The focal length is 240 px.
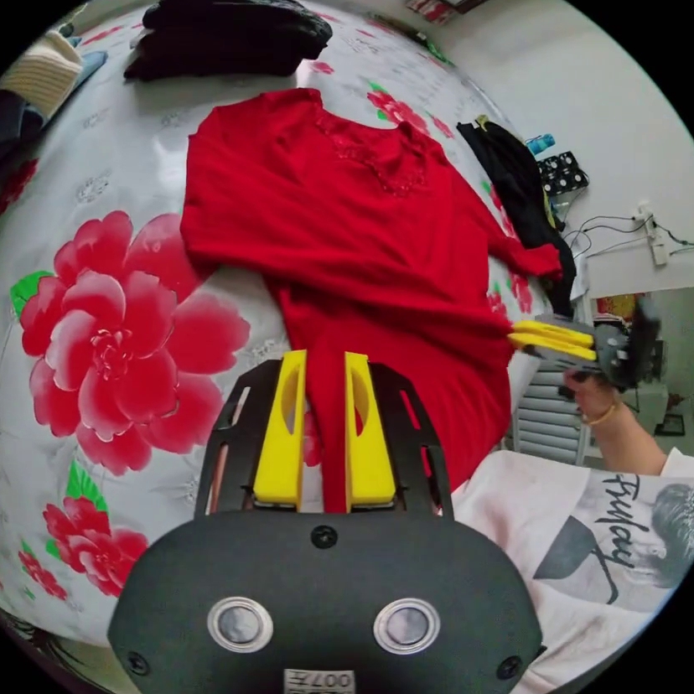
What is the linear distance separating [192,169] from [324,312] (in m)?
0.219

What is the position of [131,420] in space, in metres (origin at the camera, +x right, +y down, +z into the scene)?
(-0.192, 0.065, 0.149)

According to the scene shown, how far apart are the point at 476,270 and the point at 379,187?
227 mm

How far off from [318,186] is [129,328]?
256 mm

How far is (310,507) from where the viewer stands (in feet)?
0.724

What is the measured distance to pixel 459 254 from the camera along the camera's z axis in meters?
0.368

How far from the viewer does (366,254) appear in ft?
0.832

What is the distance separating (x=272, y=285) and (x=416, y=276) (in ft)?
0.564

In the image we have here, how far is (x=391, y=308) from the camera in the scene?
265 mm

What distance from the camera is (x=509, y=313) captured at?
483mm

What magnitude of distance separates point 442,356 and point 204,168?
37.3 cm

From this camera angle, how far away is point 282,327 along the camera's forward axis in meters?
0.223

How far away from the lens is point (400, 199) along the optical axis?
0.316 metres

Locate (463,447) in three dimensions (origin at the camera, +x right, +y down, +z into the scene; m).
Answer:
(0.197, 0.165, 0.346)

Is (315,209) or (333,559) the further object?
(315,209)

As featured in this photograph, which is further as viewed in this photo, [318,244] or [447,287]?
[447,287]

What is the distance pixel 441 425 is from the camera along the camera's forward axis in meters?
0.312

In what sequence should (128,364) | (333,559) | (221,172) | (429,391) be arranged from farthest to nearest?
(429,391)
(221,172)
(128,364)
(333,559)

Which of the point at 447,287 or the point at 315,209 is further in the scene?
the point at 447,287

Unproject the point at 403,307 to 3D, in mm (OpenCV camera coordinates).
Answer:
(65, -46, 266)

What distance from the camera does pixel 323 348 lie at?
9.38 inches

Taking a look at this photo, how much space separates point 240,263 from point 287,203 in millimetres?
82

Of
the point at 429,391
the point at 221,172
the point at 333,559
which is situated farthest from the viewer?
the point at 429,391
